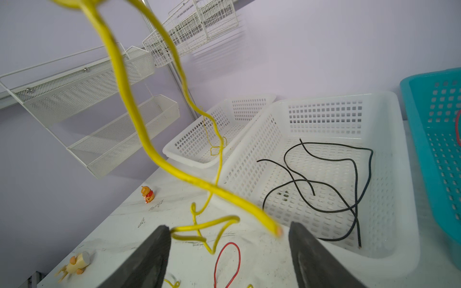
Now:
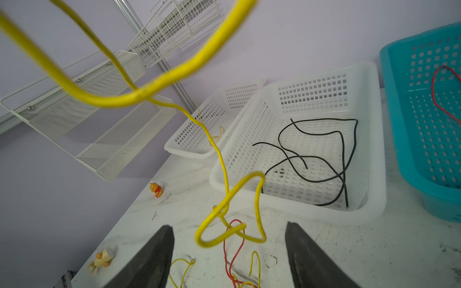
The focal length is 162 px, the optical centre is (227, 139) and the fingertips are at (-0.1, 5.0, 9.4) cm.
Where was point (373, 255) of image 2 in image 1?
out of view
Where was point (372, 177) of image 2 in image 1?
[400, 220]
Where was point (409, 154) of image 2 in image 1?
[445, 199]
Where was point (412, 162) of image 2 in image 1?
[449, 209]
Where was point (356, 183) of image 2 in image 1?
[371, 221]
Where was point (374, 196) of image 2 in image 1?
[404, 247]
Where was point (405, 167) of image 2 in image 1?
[442, 214]
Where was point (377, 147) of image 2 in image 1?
[404, 185]
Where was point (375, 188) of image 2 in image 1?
[405, 234]
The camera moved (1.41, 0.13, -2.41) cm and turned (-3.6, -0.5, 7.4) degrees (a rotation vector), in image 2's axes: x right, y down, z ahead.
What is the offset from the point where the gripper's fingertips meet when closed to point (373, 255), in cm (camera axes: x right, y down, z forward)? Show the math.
Same point in image 1: out of view, so can't triangulate
Depth ≈ 21.8 cm
Right of the camera ≈ 19.6 cm
Down from the camera ≈ 14.6 cm
From the fingertips = (right, down, depth) − fingertips = (19.6, 14.6, 21.8) − (-0.1, 5.0, 9.4) = (19.7, 9.6, 12.4) cm
Would closing now pinch that exact spot? no
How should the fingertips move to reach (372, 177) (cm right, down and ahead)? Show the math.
Same point in image 1: (400, 220)
Lens distortion: small
Without the rotation = (400, 220) rotated by (3.6, 0.5, -7.4) degrees = (407, 186)
Parallax in x = 407 − 372 = 35 px
Pixels from centre = 407 − 227 = 180 px
Depth = (focal length × move right − pixels from centre × move ahead) ÷ parallax = (162 × 1.41 − 180 × (-2.41)) ÷ 35 = (228.42 − (-433.8)) ÷ 35 = 662.22 ÷ 35 = 18.9 cm
Right of the camera ≈ 16.9 cm
Down from the camera ≈ 4.2 cm
From the fingertips = (right, down, depth) − fingertips = (16.9, 4.2, 18.9) − (-0.1, 5.0, 9.4) = (17.0, -0.8, 9.5) cm
Would closing now pinch that exact spot? no
